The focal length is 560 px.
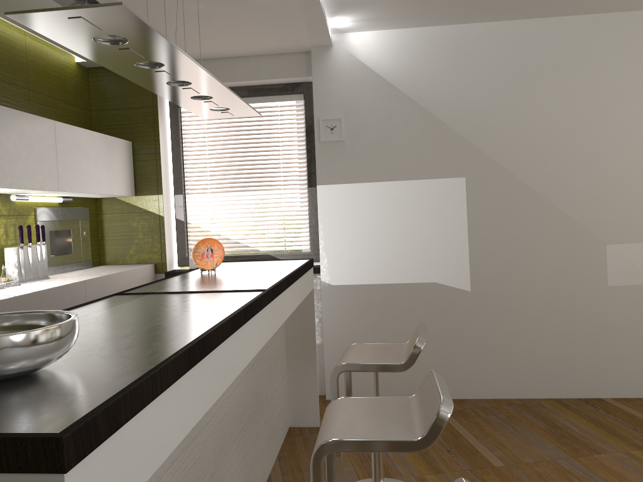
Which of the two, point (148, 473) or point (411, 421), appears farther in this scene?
point (411, 421)

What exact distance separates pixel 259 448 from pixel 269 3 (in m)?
2.48

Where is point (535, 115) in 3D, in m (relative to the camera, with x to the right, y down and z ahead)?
(1.54, -0.90, 4.00)

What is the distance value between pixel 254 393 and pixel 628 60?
11.2 ft

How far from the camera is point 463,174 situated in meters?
4.08

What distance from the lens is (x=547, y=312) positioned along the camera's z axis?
406cm

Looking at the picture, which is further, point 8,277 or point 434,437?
point 8,277

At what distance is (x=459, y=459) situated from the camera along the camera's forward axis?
125 inches

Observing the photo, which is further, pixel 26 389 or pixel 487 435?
pixel 487 435

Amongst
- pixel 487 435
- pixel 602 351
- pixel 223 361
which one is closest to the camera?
pixel 223 361

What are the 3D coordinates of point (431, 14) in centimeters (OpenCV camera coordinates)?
(75, -154, 379)

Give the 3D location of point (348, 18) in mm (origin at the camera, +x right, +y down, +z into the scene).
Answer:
(187, -1521, 3805)

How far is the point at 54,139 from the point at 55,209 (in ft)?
2.32

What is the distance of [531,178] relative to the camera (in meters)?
4.03

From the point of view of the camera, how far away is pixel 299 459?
3253mm

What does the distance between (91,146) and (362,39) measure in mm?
2072

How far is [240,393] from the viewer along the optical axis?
253 centimetres

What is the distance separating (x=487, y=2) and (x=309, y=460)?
3072mm

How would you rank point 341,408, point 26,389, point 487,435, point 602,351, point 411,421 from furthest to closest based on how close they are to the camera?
point 602,351 → point 487,435 → point 341,408 → point 411,421 → point 26,389

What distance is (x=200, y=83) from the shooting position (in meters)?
2.29

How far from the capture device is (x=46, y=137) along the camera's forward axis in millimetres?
3286

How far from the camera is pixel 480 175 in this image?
4.06 meters

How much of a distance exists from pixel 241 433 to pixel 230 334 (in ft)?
3.50
